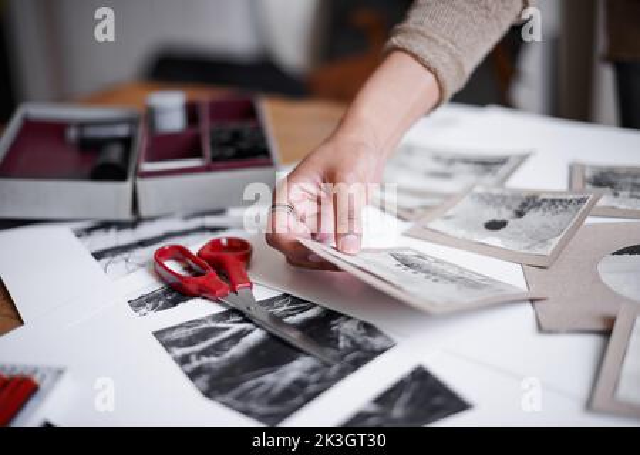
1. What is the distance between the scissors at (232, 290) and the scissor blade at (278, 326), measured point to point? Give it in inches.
2.5 in.
